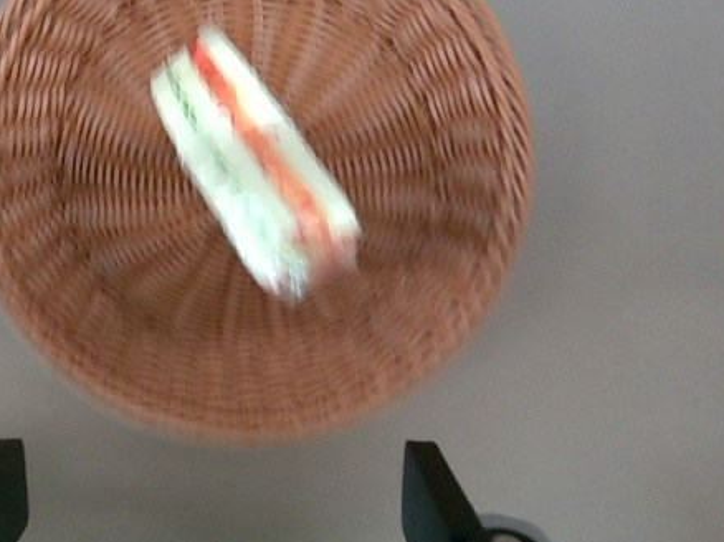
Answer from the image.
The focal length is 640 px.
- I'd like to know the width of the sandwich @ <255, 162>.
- around 5.3 centimetres
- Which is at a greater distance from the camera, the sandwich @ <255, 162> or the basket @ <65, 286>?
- the basket
